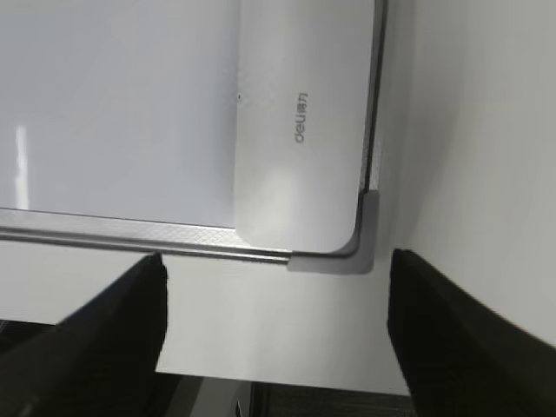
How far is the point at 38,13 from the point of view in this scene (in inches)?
9.16

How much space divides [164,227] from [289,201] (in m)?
0.079

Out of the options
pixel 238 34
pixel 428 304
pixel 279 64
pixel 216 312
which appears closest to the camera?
pixel 428 304

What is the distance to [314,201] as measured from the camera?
20.8 centimetres

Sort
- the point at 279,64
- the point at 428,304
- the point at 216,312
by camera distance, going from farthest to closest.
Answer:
the point at 216,312 > the point at 279,64 > the point at 428,304

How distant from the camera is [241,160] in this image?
0.208 metres

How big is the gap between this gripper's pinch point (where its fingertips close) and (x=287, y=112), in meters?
0.104

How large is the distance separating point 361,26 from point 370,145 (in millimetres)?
62

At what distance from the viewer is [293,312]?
0.254m

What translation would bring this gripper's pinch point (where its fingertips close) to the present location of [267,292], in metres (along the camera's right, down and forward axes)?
(-0.006, 0.034, 0.131)

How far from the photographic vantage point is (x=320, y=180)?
20.6cm

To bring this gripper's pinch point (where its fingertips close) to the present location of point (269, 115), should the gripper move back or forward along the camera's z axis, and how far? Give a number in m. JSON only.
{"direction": "forward", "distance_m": 0.083}

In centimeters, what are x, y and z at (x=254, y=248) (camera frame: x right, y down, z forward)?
(-1.4, 3.2, 24.1)

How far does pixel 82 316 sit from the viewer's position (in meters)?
0.086

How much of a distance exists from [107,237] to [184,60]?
0.109m

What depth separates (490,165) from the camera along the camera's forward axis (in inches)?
9.29

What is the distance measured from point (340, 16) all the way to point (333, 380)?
205mm

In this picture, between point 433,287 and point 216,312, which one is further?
point 216,312

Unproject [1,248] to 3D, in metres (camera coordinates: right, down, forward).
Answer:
(-0.166, 0.033, 0.256)

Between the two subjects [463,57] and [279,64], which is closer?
[279,64]

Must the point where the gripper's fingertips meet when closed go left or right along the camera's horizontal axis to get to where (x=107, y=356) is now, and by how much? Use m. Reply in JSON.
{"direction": "left", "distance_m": 0.032}

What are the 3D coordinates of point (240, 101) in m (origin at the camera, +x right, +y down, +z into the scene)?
(-0.019, -0.044, 0.207)

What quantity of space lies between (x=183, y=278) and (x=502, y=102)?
8.04 inches

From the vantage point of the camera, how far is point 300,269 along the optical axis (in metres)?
0.234

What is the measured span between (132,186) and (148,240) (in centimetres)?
3.2

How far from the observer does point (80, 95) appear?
0.779 feet
